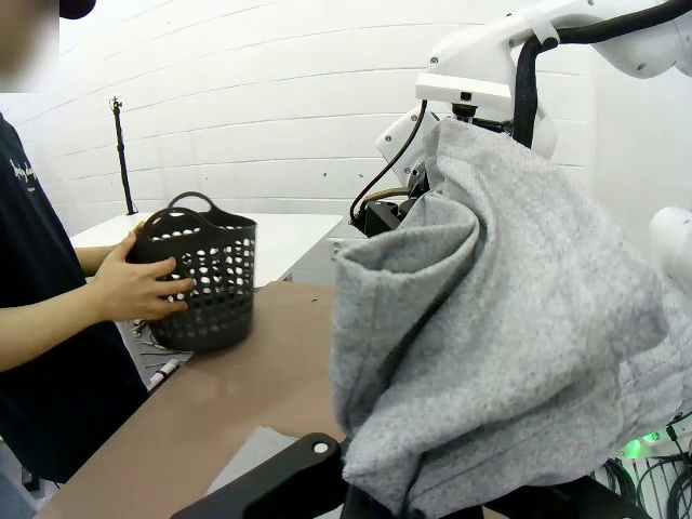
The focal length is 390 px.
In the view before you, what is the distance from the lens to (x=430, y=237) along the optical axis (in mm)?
89

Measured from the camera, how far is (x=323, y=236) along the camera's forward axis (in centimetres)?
115.7

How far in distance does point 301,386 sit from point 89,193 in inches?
96.93

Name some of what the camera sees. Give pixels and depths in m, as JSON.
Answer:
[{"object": "black perforated plastic basket", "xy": [207, 276], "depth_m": 0.579}]

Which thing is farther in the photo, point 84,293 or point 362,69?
point 362,69

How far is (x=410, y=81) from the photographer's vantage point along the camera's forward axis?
1479 millimetres

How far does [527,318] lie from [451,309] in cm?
1.7

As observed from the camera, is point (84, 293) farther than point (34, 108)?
No

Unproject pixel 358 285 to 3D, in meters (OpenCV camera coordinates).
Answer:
(0.003, 0.004, 0.081)

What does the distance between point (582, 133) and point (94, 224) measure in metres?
2.905

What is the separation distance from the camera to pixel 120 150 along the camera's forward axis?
61.44 inches

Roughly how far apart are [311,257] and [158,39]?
1.612 metres

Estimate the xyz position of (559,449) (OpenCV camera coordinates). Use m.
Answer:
(0.047, 0.040, 0.070)

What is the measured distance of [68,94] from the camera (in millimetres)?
1971

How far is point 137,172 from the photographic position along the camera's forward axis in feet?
6.703

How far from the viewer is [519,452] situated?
0.072 meters

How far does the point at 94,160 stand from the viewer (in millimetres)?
2112

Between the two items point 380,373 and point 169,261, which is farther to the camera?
point 169,261
